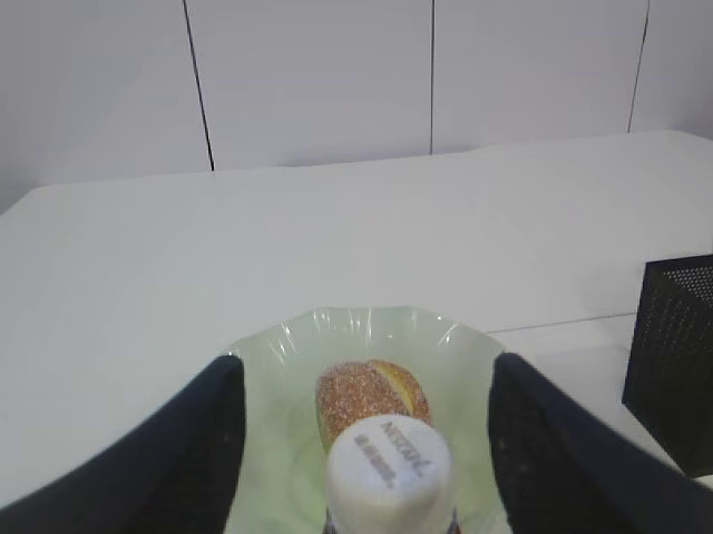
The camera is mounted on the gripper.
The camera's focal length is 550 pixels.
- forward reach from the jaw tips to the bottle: 5 mm
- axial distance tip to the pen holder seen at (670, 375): 183 mm
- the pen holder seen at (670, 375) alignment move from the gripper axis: Right: 185 mm, then down: 118 mm
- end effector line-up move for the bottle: Right: 6 mm, then down: 24 mm
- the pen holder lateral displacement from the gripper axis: Right: 185 mm
